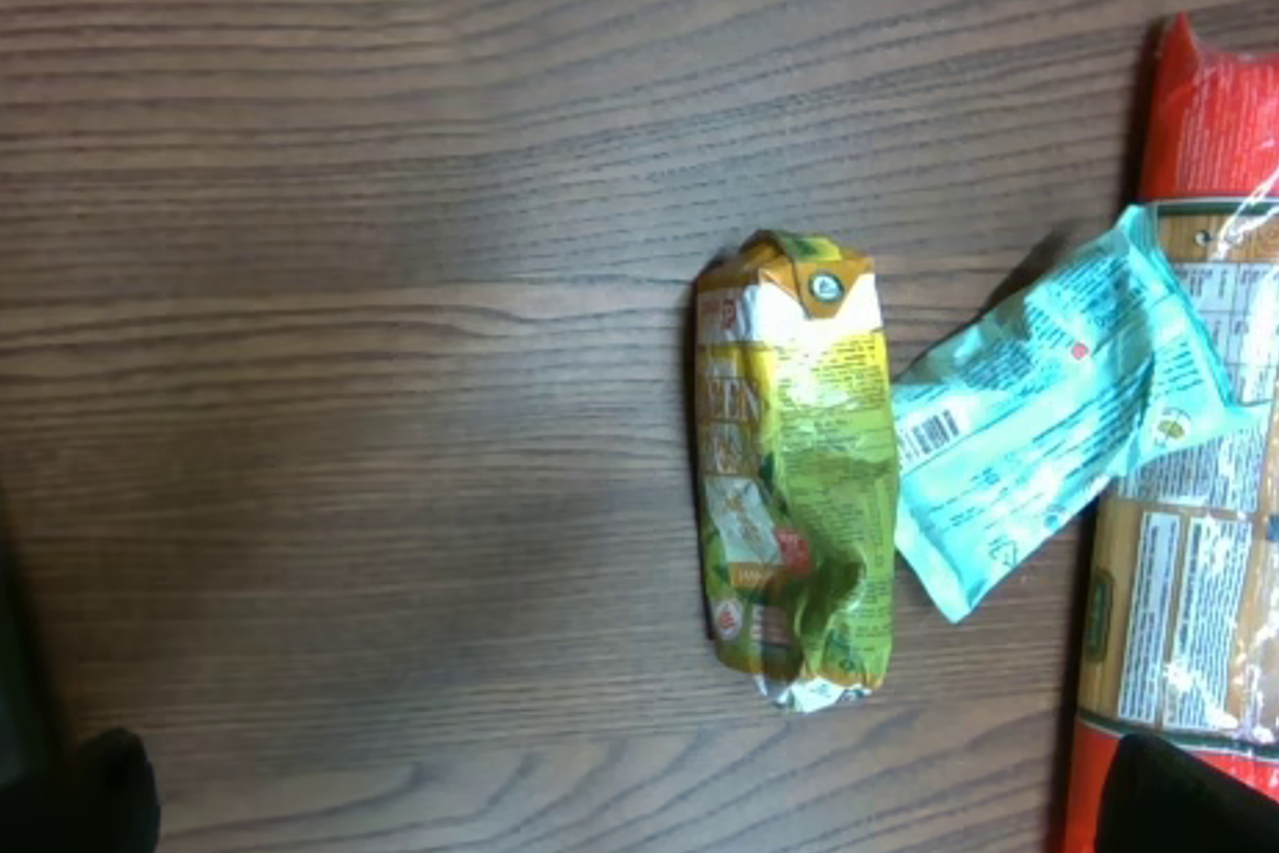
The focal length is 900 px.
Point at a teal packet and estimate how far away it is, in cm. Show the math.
Location: (1072, 389)
Edges: (983, 320), (1100, 492)
Size in the image = sqrt((1100 - 983)**2 + (492 - 320)**2) = 208 px
Actual size ~ 6.8 cm
Depth = focal length * actual size / size in the image = 900 * 6.8 / 208 = 29.4 cm
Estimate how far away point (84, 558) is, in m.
0.287
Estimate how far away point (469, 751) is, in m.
0.314
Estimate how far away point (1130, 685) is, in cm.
31.6
